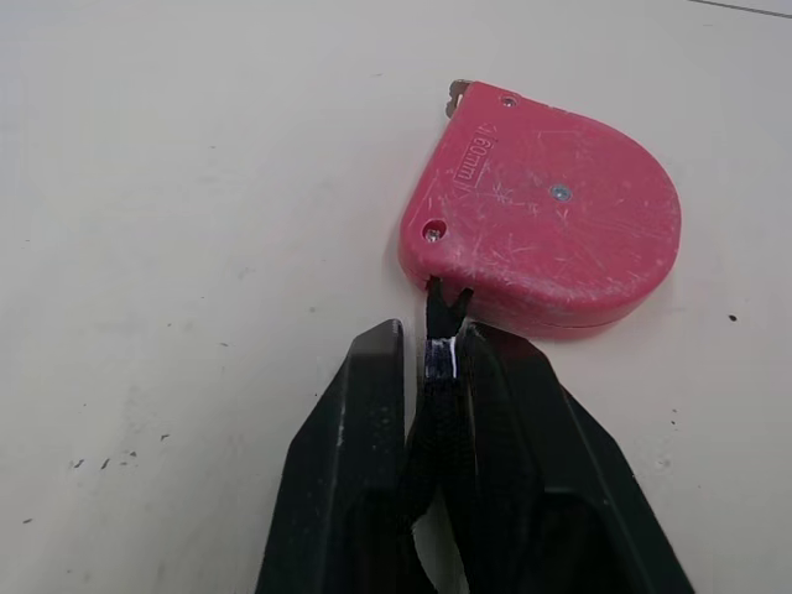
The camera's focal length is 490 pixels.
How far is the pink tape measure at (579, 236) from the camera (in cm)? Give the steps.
Physical size ≈ 5.5 cm
Edge pixels: (422, 174), (668, 272)
Apparent size = √((668 - 422)² + (272 - 174)²) = 265 px
Depth = focal length · physical size / apparent size = 490 · 5.5 / 265 = 10.2 cm
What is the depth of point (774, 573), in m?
0.086
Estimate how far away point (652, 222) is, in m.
0.104
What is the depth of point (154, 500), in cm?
8.5
